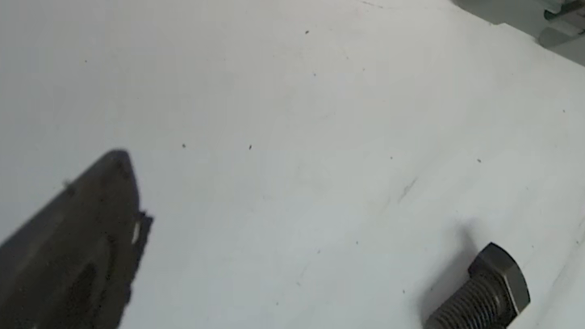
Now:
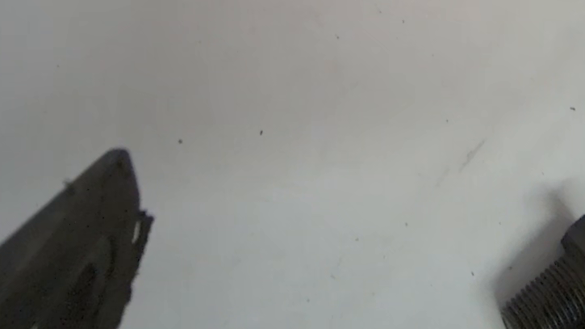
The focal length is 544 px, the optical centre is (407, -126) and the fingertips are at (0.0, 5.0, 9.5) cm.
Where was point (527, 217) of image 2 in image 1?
[444, 247]
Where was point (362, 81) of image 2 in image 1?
[331, 114]
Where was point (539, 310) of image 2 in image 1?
[459, 317]
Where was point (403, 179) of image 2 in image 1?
[357, 203]
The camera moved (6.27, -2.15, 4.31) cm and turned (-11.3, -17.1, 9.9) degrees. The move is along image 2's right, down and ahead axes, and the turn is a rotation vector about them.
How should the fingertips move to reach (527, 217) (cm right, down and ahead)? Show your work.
In image 1: (444, 247)
Lens distortion: small
Corrected for the turn = (444, 247) rotated by (11.3, 17.1, -9.9) degrees = (657, 104)
Shift in x = 657 - 527 = 130 px
Pixels from centre = 657 - 407 = 250 px
Depth = (focal length * move right - pixels from centre * move ahead) / shift = (544 * 6.27 - 250 * 4.31) / 130 = (3410.88 - 1077.5) / 130 = 2333.38 / 130 = 17.9 cm
Right of the camera ≈ 3.9 cm
Down from the camera ≈ 10.6 cm
From the fingertips = (right, down, depth) - fingertips = (3.9, 10.6, 17.9) - (0.0, 5.0, 9.5) = (3.9, 5.6, 8.4) cm
Would closing now pinch that exact spot? no
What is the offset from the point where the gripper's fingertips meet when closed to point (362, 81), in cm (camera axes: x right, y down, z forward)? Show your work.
In image 1: (331, 114)
Lens distortion: small
Corrected for the turn = (331, 114) rotated by (11.3, 17.1, -9.9) degrees = (525, -8)
Shift in x = 525 - 362 = 163 px
Pixels from centre = 525 - 407 = 118 px
Depth = (focal length * move right - pixels from centre * move ahead) / shift = (544 * 6.27 - 118 * 4.31) / 163 = (3410.88 - 508.58) / 163 = 2902.3 / 163 = 17.8 cm
Right of the camera ≈ -1.5 cm
Down from the camera ≈ 6.3 cm
From the fingertips = (right, down, depth) - fingertips = (-1.5, 6.3, 17.8) - (0.0, 5.0, 9.5) = (-1.5, 1.3, 8.3) cm
Would closing now pinch that exact spot? no
